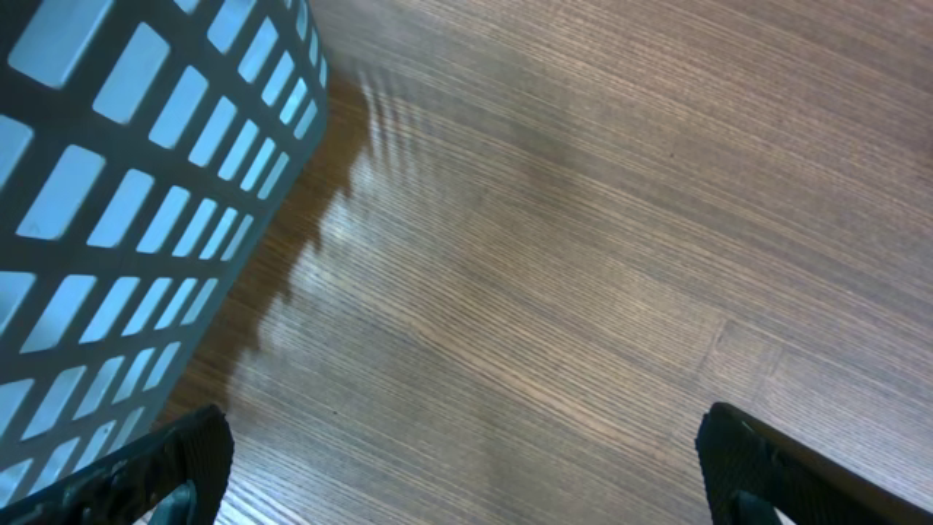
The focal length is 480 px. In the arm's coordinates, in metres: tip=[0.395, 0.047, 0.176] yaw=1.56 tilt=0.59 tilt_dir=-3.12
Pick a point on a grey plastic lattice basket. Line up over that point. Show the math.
Grey plastic lattice basket: at (164, 101)
Going straight down, the gripper lands at: (470, 361)
Offset right in the image ≈ -0.091 m
Offset up in the image ≈ 0.086 m
Image right, in the arm's axes = (cos(yaw), sin(yaw)) = (cos(1.56), sin(1.56)) = (0.011, 1.000)
Image up, in the arm's axes = (-sin(yaw), cos(yaw)) = (-1.000, 0.011)
Move = offset right × image right + offset up × image up = -0.091 × (0.011, 1.000) + 0.086 × (-1.000, 0.011) = (-0.087, -0.090) m
Target = tip + move = (0.395, 0.047) + (-0.087, -0.090) = (0.308, -0.043) m
Length of the move = √((-0.087)² + (-0.090)²) = 0.125 m
Lined up already (within 0.02 m)? 0.125 ≥ 0.02, so no
